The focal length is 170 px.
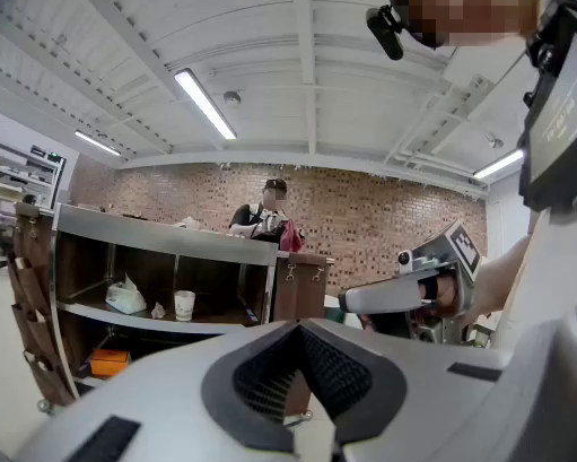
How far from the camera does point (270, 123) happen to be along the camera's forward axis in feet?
7.288

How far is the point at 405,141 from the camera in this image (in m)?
1.802

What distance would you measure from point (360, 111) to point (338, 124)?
38.3cm

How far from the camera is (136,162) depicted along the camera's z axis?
2.995 meters

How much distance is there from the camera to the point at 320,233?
8.094 ft

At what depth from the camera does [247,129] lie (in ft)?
7.891

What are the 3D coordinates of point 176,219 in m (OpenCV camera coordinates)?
(-1.973, -0.214, 2.694)

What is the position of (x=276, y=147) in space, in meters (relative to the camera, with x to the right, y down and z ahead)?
(-0.209, -1.418, 2.728)

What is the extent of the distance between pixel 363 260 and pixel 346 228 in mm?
529

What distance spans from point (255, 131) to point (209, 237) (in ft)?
8.333

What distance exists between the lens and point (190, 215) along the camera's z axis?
2.687 meters

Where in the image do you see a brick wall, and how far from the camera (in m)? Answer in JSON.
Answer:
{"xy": [372, 223], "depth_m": 2.418}

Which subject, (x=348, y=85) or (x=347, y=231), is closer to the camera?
(x=348, y=85)

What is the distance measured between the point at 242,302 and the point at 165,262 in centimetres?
44.3

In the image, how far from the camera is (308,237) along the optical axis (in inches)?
97.32

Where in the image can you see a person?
(268, 212)

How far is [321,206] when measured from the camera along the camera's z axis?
252.8 centimetres

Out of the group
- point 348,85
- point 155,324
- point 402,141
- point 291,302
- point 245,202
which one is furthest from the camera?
point 245,202

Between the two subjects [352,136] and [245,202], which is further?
[245,202]
